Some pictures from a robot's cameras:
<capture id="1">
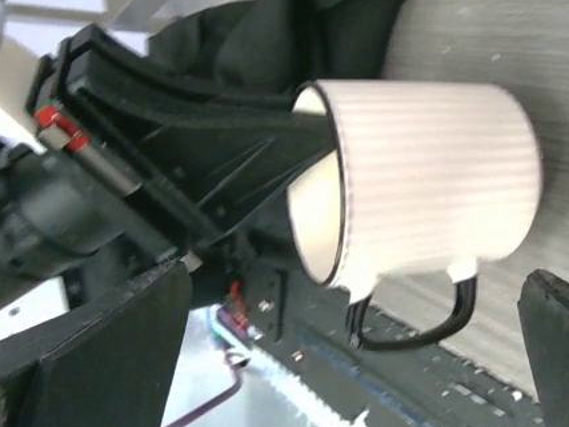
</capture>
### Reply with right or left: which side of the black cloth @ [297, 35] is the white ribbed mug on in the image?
right

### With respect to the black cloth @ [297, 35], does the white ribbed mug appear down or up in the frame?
down

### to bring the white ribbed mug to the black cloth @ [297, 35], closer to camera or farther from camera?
farther

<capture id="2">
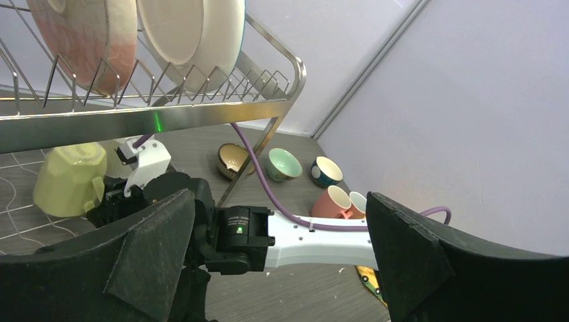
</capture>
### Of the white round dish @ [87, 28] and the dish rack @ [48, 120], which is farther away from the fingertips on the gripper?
white round dish

